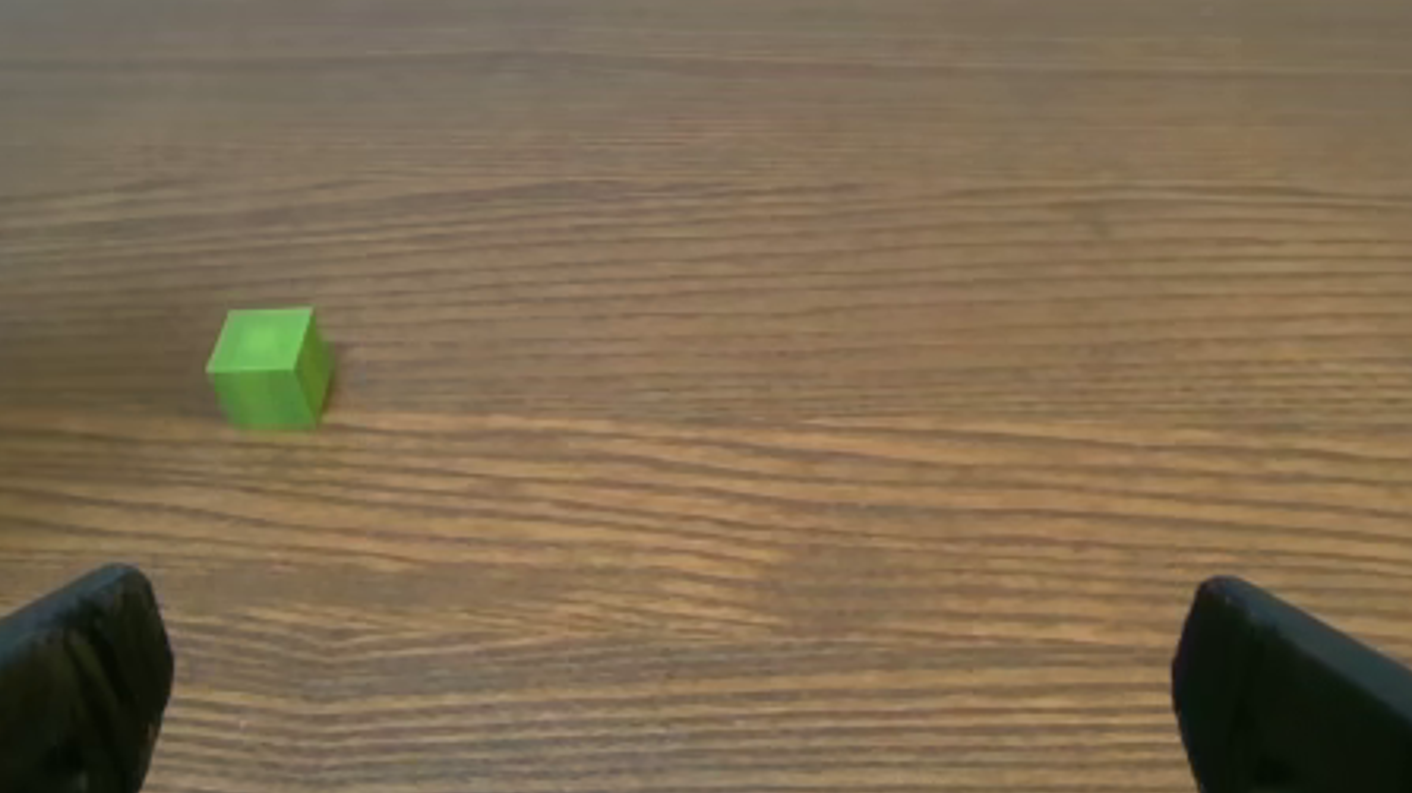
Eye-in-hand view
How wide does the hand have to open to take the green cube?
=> 3.7 centimeters
